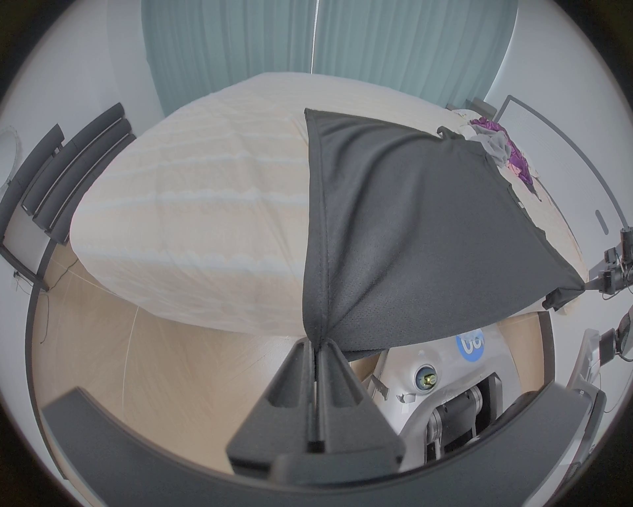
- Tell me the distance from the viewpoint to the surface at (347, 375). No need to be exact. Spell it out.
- Six centimetres
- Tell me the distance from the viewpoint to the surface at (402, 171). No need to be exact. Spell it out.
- Twenty-two centimetres
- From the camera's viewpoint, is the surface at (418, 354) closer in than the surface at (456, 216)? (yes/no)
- No
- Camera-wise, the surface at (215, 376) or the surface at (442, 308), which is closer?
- The surface at (442, 308)
